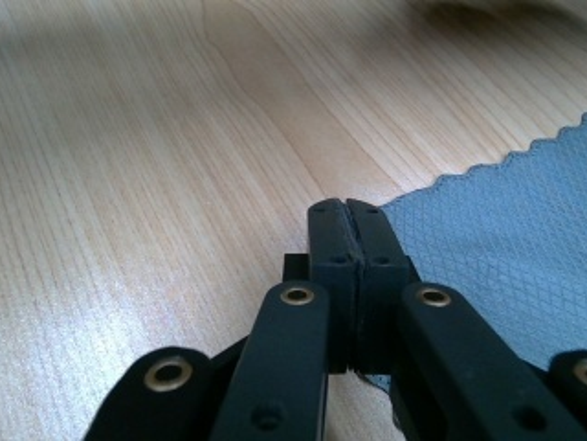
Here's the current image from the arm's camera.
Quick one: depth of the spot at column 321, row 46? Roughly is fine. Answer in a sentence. In camera coordinates, the spot at column 321, row 46 has a depth of 6 in.
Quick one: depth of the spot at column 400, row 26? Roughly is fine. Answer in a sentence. In camera coordinates, the spot at column 400, row 26 has a depth of 7 in.
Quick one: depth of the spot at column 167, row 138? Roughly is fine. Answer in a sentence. In camera coordinates, the spot at column 167, row 138 has a depth of 5 in.
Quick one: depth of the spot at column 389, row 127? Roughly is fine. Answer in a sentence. In camera coordinates, the spot at column 389, row 127 has a depth of 5 in.
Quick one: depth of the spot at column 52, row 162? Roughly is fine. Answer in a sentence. In camera coordinates, the spot at column 52, row 162 has a depth of 5 in.
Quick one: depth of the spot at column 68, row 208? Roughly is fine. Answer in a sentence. In camera coordinates, the spot at column 68, row 208 has a depth of 5 in.
